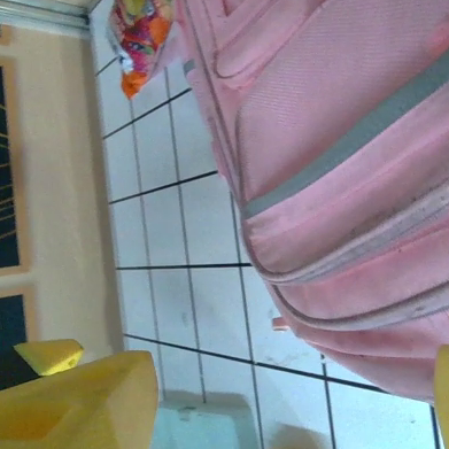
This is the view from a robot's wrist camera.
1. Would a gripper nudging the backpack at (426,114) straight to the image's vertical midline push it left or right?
left
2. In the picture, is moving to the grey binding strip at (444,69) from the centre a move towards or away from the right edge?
towards
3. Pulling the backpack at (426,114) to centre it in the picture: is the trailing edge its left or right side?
right
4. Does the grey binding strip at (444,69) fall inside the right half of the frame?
yes
